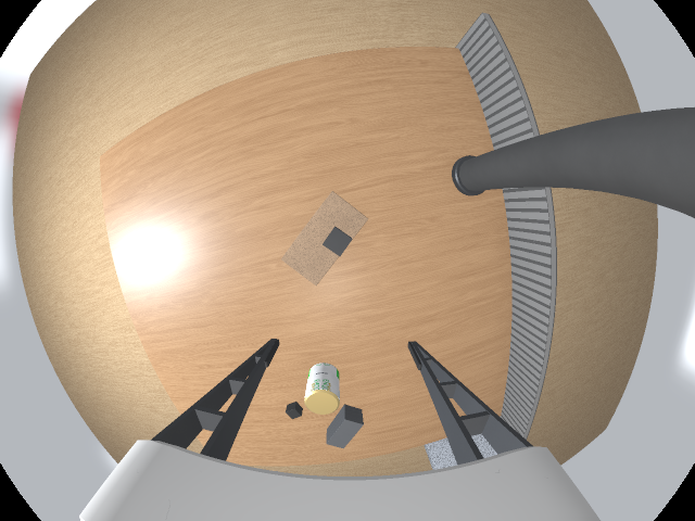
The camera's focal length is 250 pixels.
**Question:** Tell me the distance from the camera to the block at pixel <337, 241>. I need it in cm.
**Answer:** 44.6

**Question:** need distance the can at pixel <323, 389> to the surface at <421, 292>
I need it in cm.
**Answer:** 29.5

**Question:** How far is the box at pixel <315, 232> from me, looking through this camera (cm)?
**Answer:** 48.1

**Question:** How far is the surface at <217, 30> from where the picture was taken (cm)?
**Answer:** 108.0

**Question:** Estimate the camera's range to the surface at <278, 14>. I need it in cm.
**Answer:** 108.7

**Question:** Estimate the camera's range to the can at pixel <323, 389>. I need it in cm.
**Answer:** 45.6

**Question:** Tell me the depth offset from the surface at <250, 134> to the surface at <465, 280>. I need it in cm.
**Answer:** 7.4

